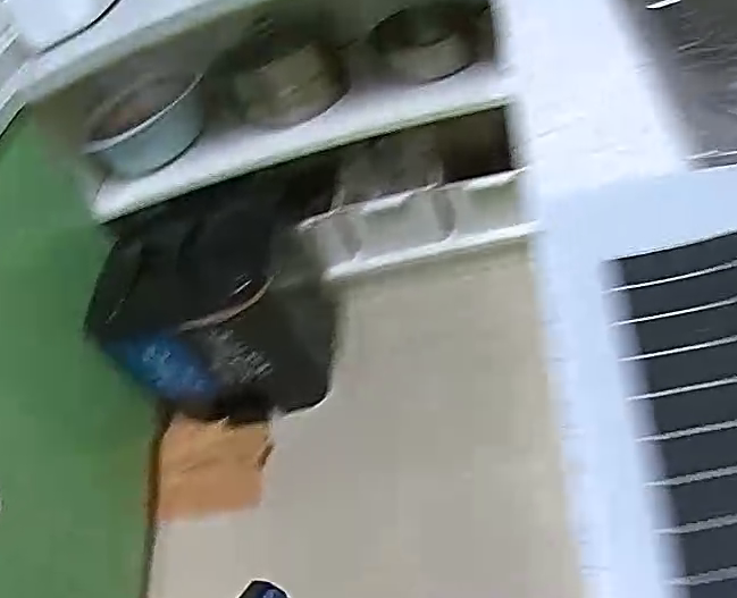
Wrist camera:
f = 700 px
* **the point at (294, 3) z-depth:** 1.34 m
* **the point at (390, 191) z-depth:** 1.44 m
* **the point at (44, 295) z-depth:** 1.19 m
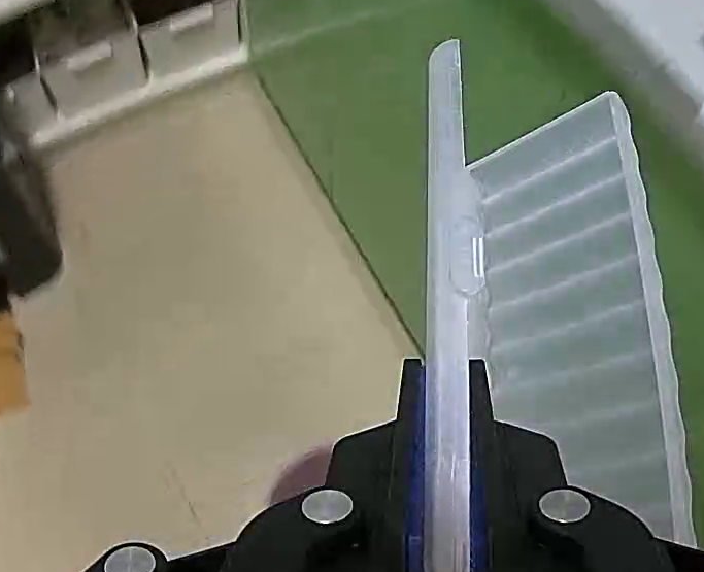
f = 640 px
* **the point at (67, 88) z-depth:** 1.11 m
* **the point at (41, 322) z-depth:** 1.09 m
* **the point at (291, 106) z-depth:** 1.13 m
